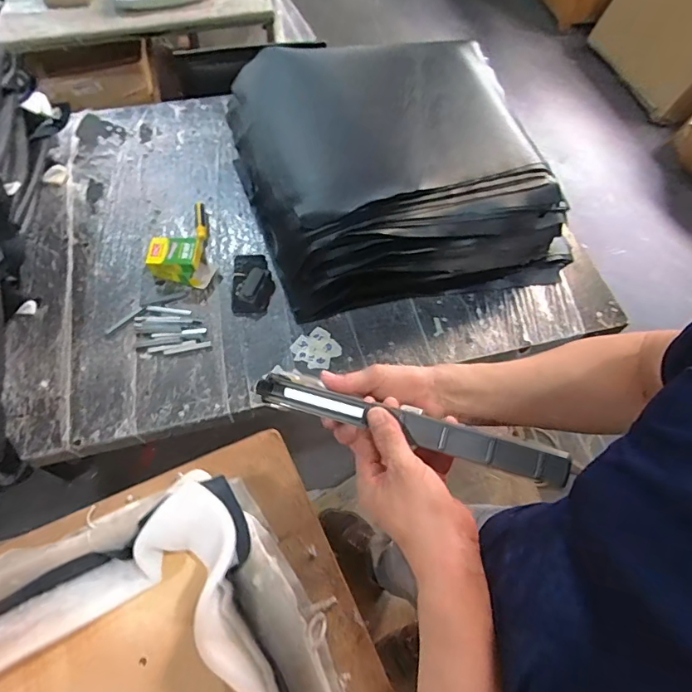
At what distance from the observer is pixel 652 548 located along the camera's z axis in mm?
241

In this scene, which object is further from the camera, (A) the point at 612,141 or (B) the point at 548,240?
(A) the point at 612,141

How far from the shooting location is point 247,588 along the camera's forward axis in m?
0.49

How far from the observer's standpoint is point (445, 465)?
1.411 ft

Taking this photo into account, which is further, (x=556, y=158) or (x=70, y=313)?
(x=556, y=158)

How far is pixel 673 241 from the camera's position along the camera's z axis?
7.091 feet

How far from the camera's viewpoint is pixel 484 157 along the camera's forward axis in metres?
1.01

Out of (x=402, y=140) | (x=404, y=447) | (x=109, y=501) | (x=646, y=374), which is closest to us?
(x=404, y=447)

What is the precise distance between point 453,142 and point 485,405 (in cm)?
74.2

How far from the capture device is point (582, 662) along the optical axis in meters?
0.26

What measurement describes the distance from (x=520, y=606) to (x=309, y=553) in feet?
0.98

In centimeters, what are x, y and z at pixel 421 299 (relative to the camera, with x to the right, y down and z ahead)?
(18.0, -11.1, 111.1)

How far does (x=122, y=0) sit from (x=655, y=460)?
2376 mm

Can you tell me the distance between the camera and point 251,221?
48.12 inches

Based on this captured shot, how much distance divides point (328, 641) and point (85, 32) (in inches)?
92.71

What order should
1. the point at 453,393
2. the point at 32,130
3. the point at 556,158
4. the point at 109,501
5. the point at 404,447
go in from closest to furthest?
the point at 404,447
the point at 453,393
the point at 109,501
the point at 32,130
the point at 556,158

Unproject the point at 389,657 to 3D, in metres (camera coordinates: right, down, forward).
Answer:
(0.107, 0.762, 1.147)

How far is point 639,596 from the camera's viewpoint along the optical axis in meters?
0.24

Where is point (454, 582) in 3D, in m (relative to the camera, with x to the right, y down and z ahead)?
(0.078, 0.171, 0.338)

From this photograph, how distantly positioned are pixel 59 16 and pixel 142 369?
178.3cm

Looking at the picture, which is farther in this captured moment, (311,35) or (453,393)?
(311,35)

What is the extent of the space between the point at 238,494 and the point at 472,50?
3.750ft

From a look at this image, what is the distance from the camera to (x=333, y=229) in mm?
886
